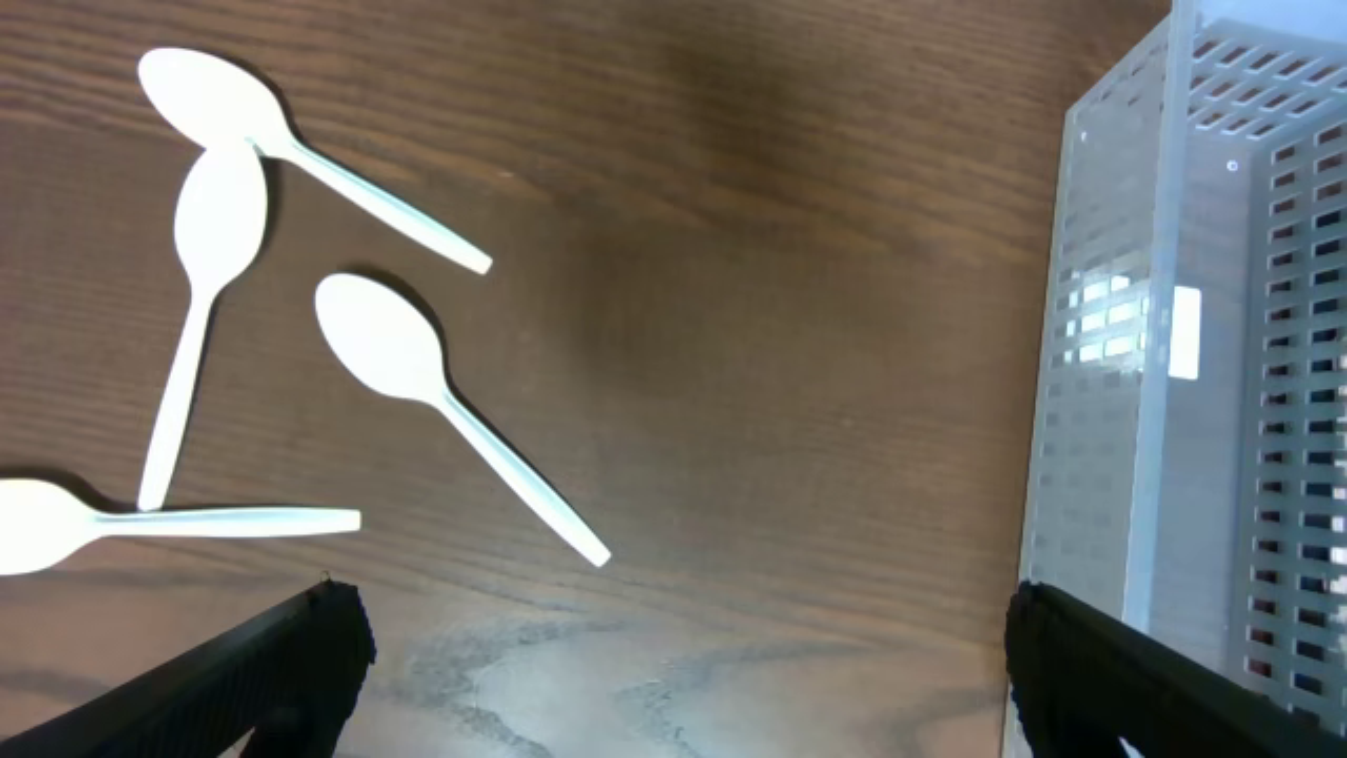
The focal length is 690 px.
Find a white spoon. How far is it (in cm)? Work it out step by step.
Pixel: (382, 335)
Edge pixels: (323, 281), (602, 560)
Span in the image = sqrt((602 - 323)^2 + (560 - 281)^2) = 395 px
Real span ≈ 17.3 cm
Distance from the camera = focal length * real span / span in the image = 690 * 17.3 / 395 = 30.2 cm
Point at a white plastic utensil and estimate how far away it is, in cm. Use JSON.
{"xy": [53, 525], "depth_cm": 27.9}
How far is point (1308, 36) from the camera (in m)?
0.270
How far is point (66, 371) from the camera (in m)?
0.288
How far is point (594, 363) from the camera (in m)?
0.308
